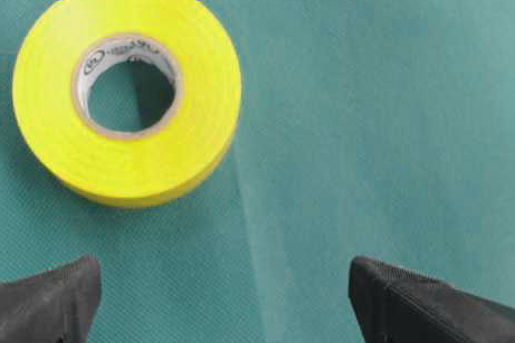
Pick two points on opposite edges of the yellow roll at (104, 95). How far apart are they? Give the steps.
Actual size ~ 7.4 cm
Endpoints: (12, 95), (240, 95)
Apparent size = 240 - 12 = 228 px
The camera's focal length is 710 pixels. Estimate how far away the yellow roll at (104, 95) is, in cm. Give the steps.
Distance from the camera = focal length * actual size / apparent size = 710 * 7.4 / 228 = 23.0 cm
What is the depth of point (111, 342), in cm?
23.7
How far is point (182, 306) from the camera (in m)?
0.239
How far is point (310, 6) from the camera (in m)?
0.254
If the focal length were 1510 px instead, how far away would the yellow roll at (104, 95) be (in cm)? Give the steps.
Distance from the camera = focal length * actual size / apparent size = 1510 * 7.4 / 228 = 49.0 cm
